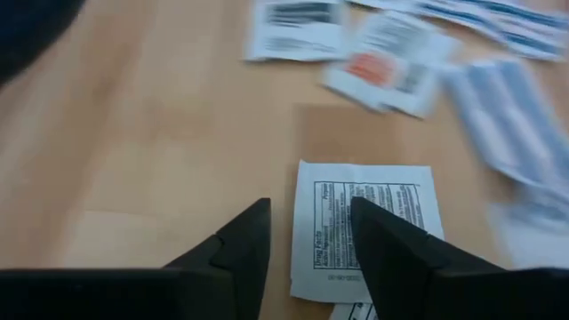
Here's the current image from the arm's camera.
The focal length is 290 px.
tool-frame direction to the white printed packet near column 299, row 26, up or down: up
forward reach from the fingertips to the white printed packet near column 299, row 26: 6.9 centimetres
